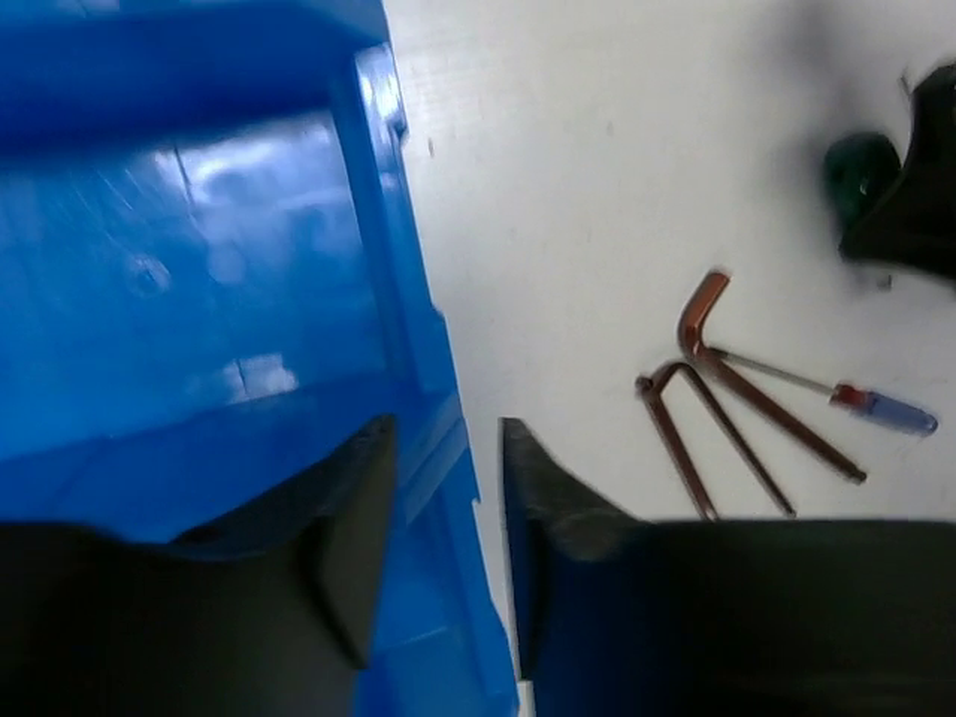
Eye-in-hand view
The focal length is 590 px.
**Drag the blue bin @ (x=217, y=306) horizontally toward the nearest side edge of the frame. Which of its sides is at the back, left or right?**
Right

**Pushing the blue bin @ (x=217, y=306) leftward: does that bring it nearer the image centre?**
No

